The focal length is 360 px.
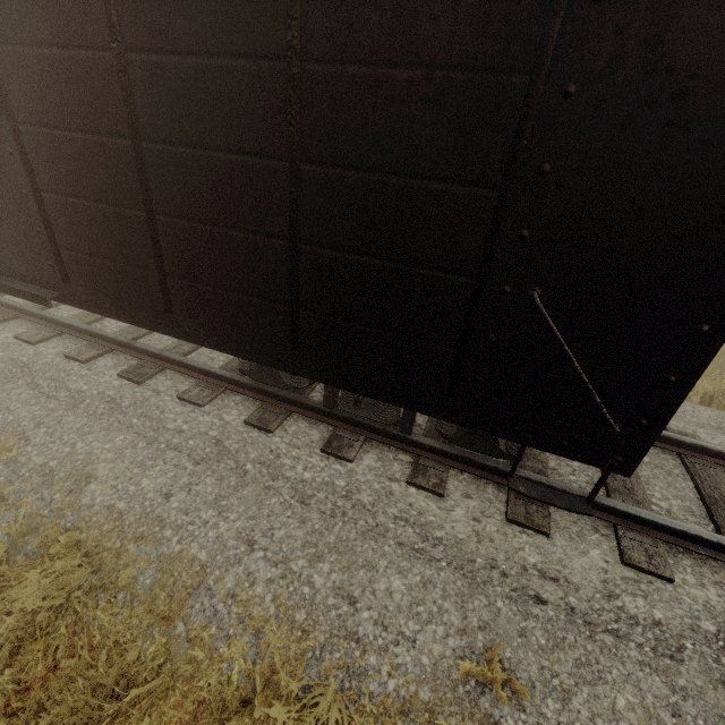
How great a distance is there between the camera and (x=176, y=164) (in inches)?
105

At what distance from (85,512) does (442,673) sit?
3324 millimetres

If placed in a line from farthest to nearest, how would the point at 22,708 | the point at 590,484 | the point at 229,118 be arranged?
the point at 590,484 → the point at 22,708 → the point at 229,118

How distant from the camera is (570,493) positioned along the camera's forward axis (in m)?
3.55

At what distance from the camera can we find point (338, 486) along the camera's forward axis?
3666 millimetres

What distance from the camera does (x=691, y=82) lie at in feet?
5.21

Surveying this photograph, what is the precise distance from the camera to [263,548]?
316 cm

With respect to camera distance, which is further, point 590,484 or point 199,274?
point 590,484

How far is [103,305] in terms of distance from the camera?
146 inches

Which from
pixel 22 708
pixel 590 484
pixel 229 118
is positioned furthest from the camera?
pixel 590 484

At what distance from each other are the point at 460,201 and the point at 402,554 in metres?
2.89

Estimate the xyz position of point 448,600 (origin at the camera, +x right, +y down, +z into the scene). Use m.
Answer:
(0.69, 1.94, 2.94)

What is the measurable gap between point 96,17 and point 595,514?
562cm

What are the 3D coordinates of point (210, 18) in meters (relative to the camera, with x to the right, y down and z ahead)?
(-0.90, -2.04, 2.15)

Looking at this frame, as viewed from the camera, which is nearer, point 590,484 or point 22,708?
point 22,708

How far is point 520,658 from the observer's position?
2.65 meters

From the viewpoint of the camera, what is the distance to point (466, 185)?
81.7 inches

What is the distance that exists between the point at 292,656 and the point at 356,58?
3907 millimetres

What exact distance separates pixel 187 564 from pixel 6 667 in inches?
53.6

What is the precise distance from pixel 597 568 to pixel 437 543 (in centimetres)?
137

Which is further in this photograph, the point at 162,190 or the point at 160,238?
the point at 160,238

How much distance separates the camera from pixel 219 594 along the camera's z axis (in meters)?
2.91

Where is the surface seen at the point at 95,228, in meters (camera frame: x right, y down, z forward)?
(-2.40, -1.21, 3.26)
